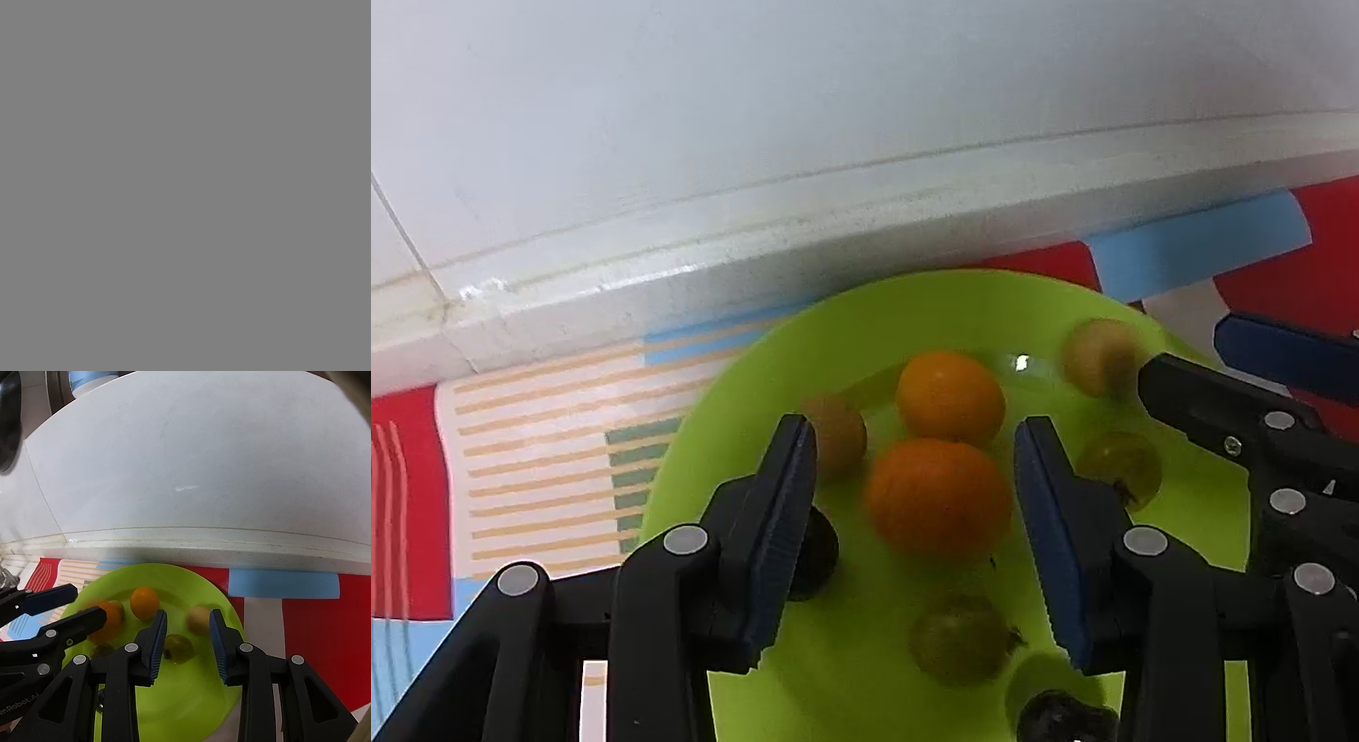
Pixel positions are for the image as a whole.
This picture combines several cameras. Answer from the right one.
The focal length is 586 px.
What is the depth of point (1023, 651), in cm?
14.6
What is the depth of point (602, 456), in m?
0.18
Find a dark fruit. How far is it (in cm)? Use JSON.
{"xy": [1065, 733], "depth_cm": 11.3}
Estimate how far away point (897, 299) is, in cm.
21.4
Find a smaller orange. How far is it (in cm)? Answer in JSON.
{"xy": [951, 396], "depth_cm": 17.6}
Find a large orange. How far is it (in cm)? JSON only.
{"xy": [938, 496], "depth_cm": 14.6}
